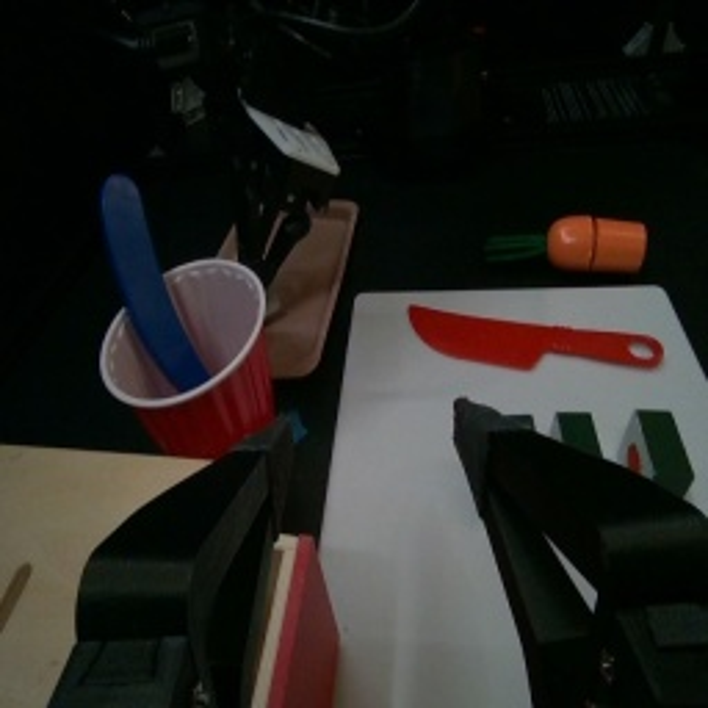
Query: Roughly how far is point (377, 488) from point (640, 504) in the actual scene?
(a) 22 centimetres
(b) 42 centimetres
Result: a
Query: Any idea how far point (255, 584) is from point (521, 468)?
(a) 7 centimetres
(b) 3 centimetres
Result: a
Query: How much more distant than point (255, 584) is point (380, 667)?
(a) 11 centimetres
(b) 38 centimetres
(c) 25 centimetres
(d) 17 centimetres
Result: a
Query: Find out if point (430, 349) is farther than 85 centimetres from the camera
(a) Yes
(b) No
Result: b
